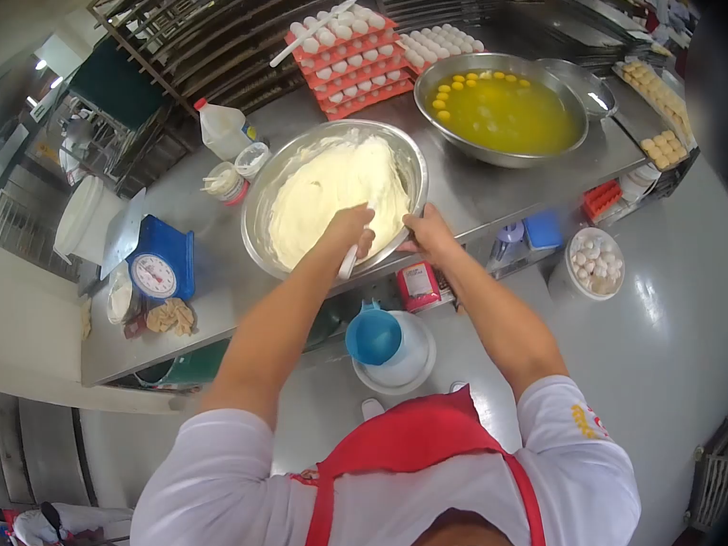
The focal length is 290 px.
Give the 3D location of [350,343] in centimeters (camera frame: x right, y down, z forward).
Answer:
(-3.8, 20.8, 85.0)

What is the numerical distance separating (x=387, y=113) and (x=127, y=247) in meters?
0.852

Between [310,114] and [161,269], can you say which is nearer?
[161,269]

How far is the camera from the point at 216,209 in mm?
870

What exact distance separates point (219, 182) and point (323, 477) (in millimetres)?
869

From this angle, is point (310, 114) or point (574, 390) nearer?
point (574, 390)

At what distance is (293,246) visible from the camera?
0.640m

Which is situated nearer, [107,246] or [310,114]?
[107,246]

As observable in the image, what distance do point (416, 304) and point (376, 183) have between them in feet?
2.446

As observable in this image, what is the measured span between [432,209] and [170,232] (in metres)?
0.779

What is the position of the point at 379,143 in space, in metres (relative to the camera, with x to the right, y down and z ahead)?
(0.039, -0.295, 0.623)

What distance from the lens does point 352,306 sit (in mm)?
1322

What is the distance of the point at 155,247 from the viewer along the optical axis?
0.690m

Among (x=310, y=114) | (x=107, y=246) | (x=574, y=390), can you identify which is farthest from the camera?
(x=310, y=114)

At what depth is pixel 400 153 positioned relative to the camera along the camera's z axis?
2.018 ft

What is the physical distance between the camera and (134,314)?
0.795 m

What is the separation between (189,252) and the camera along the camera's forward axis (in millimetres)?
829

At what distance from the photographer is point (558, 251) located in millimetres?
1170

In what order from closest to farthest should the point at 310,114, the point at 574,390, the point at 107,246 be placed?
the point at 574,390
the point at 107,246
the point at 310,114

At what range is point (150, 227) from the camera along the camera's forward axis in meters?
0.682

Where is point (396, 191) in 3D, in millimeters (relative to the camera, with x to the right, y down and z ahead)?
(70, -173, 603)

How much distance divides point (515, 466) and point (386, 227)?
1.571 ft

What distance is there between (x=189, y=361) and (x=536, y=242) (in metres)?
1.509
